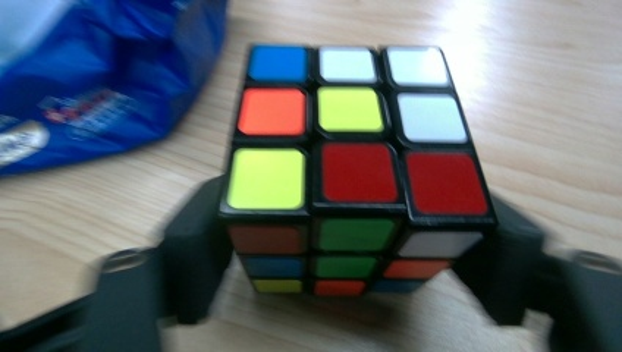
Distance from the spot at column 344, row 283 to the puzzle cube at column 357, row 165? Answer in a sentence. The actual distance between the puzzle cube at column 357, row 165 and the spot at column 344, row 283 is close to 39 millimeters.
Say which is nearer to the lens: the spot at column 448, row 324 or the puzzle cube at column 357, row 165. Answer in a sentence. The spot at column 448, row 324 and the puzzle cube at column 357, row 165 differ in depth, and the closer of them is the puzzle cube at column 357, row 165.
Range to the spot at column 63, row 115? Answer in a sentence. The spot at column 63, row 115 is at a depth of 122 millimeters.
